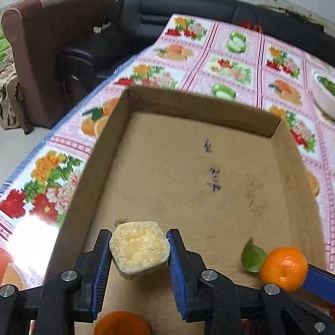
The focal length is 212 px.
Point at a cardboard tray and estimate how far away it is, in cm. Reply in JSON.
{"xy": [204, 106], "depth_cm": 23.8}
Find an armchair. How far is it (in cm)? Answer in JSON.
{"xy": [52, 44], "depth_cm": 100.4}
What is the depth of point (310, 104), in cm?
30.1
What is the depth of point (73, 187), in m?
0.198
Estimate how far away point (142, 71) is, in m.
0.334
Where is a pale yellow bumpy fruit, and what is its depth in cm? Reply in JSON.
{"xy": [139, 253], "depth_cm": 9.9}
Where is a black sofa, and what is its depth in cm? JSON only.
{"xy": [183, 4], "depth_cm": 102.8}
